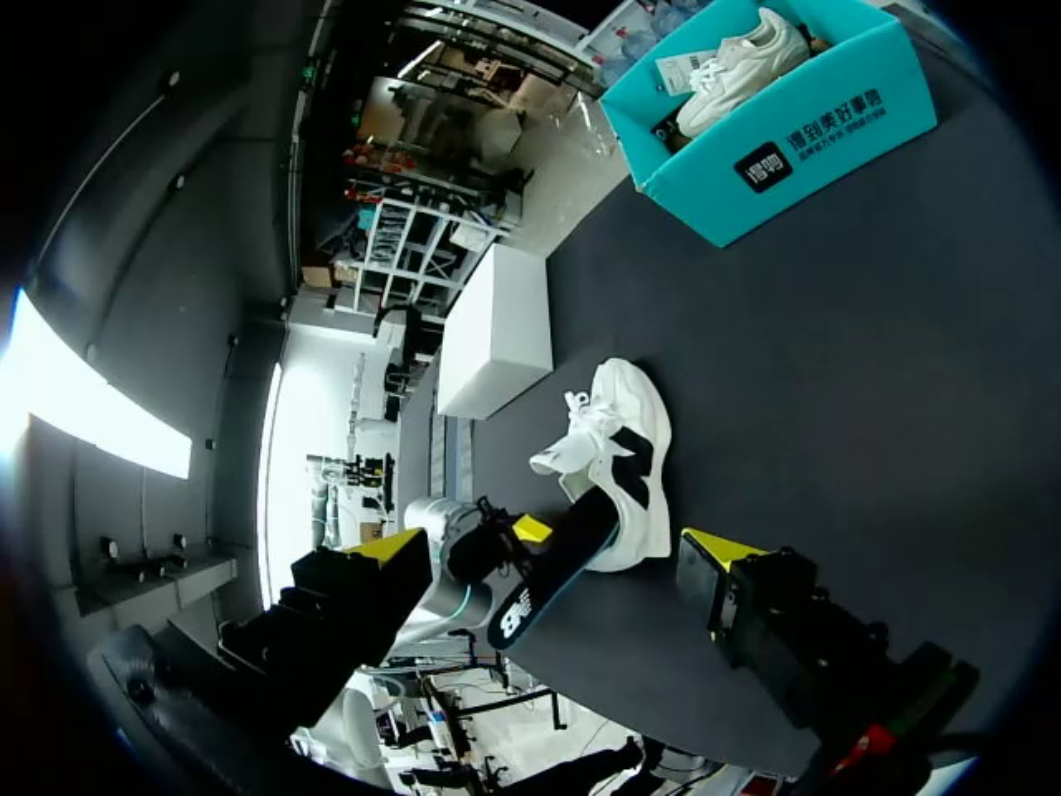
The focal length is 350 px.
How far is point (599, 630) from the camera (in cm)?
49.0
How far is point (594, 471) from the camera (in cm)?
39.3
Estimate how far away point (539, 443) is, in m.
0.72
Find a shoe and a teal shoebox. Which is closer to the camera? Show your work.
Shoe: at (614, 448), depth ≈ 41.8 cm
Teal shoebox: at (765, 145), depth ≈ 22.3 cm
Depths: 22.3 < 41.8
Answer: teal shoebox
